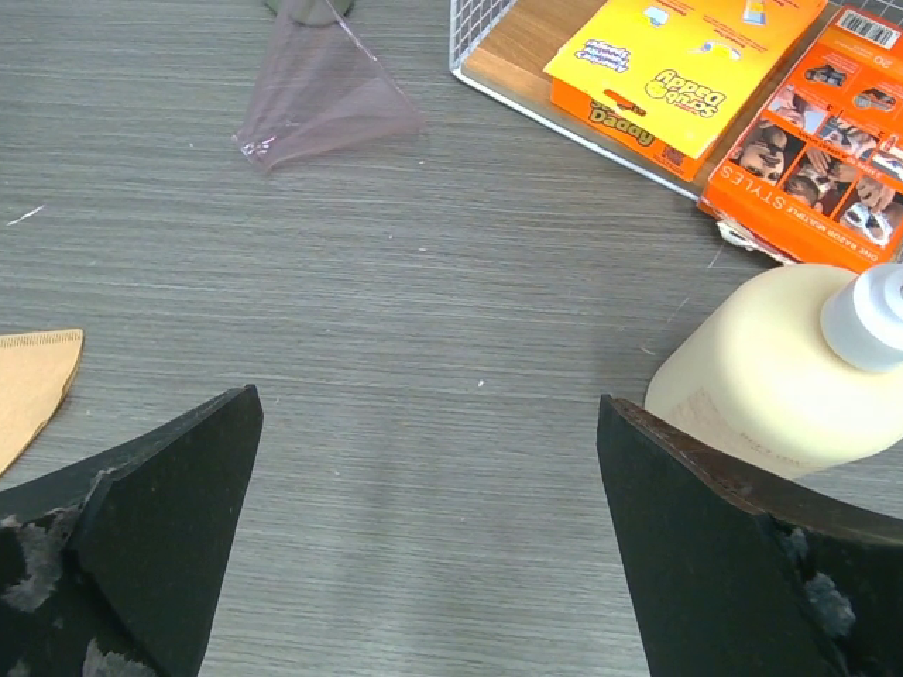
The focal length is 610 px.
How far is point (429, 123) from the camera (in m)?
0.406
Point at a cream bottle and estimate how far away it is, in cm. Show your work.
Location: (792, 384)
Endpoints: (822, 265), (885, 449)
Size in pixels = sqrt((885 - 822)^2 + (449 - 265)^2) = 194 px
Real size: about 7.0 cm
Depth = focal length * real size / size in pixels = 610 * 7.0 / 194 = 22.0 cm
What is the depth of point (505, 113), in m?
0.408
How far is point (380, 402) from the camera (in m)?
0.337
